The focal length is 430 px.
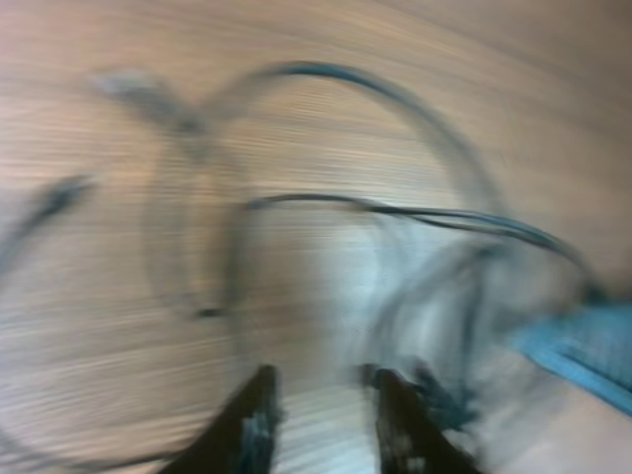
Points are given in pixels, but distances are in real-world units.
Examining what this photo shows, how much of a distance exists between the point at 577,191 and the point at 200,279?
435 millimetres

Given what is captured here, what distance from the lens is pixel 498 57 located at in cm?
40.8

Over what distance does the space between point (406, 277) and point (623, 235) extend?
38.0 cm

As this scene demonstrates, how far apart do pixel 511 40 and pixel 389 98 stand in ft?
0.619

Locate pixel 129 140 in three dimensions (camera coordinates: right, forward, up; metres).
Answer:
(-0.101, 0.235, 0.053)

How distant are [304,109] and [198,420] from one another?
0.207 meters

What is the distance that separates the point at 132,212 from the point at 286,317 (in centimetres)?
11.3

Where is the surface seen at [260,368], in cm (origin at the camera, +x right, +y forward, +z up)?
(-3.4, 26.6, -8.1)

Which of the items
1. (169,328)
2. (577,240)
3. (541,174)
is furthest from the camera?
(577,240)

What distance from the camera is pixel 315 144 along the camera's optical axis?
0.971 feet

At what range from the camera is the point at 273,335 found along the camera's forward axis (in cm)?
27.3

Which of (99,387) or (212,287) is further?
(212,287)

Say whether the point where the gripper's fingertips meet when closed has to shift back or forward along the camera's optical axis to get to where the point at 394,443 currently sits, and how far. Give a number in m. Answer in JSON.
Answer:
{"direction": "back", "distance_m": 0.024}

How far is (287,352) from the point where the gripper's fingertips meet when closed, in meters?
0.189

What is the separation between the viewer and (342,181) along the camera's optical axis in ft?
1.005

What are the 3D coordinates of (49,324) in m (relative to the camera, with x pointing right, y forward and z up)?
(-0.130, 0.213, -0.043)

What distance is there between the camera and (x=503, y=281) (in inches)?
15.66

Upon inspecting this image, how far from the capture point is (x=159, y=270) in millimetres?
240

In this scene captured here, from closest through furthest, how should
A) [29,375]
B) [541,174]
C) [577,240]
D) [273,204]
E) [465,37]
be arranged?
[29,375]
[273,204]
[465,37]
[541,174]
[577,240]

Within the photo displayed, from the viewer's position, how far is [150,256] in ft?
0.782

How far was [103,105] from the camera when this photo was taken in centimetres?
22.9

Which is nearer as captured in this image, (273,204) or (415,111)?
(273,204)

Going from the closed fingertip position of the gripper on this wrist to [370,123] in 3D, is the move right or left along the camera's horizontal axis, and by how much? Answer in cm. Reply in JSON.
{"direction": "right", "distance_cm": 3.9}

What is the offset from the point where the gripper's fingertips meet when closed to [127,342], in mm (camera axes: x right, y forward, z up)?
(-103, 135, -22)

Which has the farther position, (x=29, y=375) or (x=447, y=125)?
(x=447, y=125)

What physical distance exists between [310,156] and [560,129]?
0.328 metres

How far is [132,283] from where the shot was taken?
0.233m
